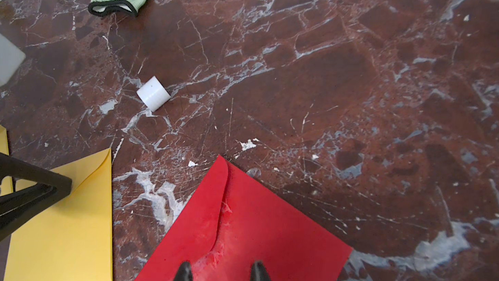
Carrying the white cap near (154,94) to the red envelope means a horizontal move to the right in the frame.
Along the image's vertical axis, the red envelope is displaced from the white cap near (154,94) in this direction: down.
